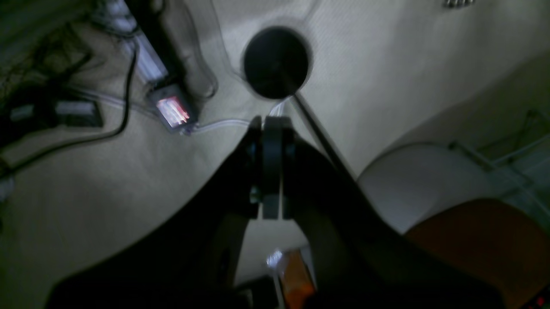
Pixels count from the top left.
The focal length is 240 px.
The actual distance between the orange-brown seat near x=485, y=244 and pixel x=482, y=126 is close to sixty-six centimetres.
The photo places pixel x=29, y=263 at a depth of ninety-six centimetres.
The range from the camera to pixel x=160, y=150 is seventy-eight centimetres.
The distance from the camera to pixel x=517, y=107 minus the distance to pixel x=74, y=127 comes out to forty-three centimetres.
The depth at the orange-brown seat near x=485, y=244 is seventy-three centimetres.
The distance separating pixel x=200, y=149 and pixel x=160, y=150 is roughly thirteen centimetres.
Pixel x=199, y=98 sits seventy centimetres from the camera.
